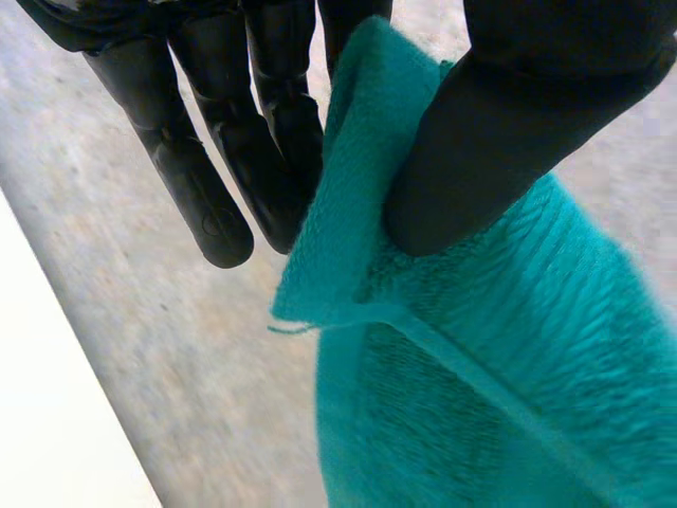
the surface at (251, 428) / the surface at (95, 349) distance - 9.6 inches.
more remote of the surface at (407, 16) and the surface at (177, 376) - The surface at (407, 16).
depth reading for the surface at (95, 349) - 22.8 inches.
the surface at (101, 218) z-depth - 23.6 inches.
d(the surface at (177, 376), the surface at (122, 433)) - 3.9 inches.
camera range to the surface at (94, 240) - 23.5 inches.
the surface at (101, 218) to the surface at (94, 240) straight line - 1.3 inches.
